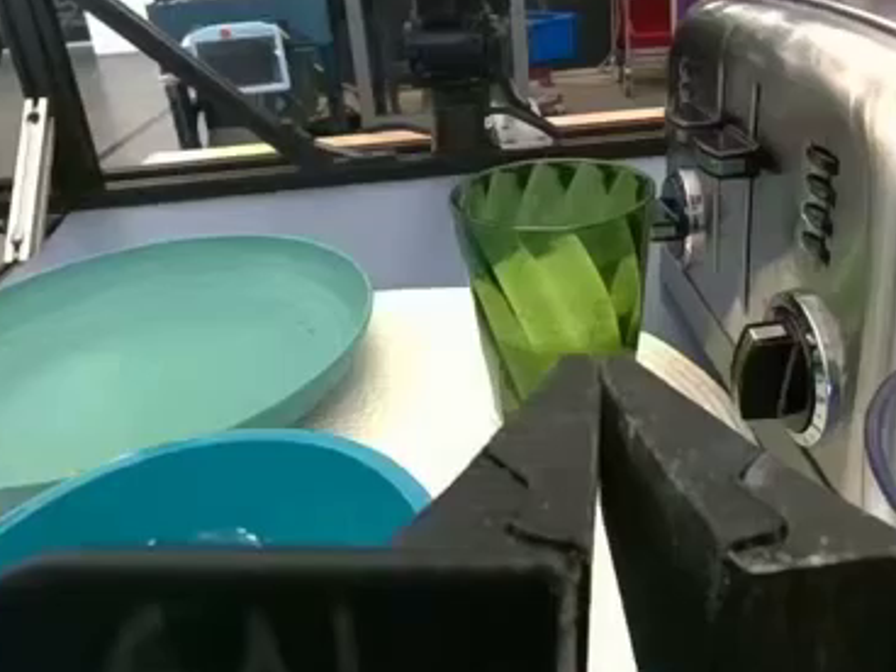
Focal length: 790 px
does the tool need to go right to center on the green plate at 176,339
no

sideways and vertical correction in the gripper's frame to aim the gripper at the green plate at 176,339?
left: 8.2 inches, then down: 6.2 inches

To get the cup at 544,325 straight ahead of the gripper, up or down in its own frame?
down

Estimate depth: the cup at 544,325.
12.7 inches

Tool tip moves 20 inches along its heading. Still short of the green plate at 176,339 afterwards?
no

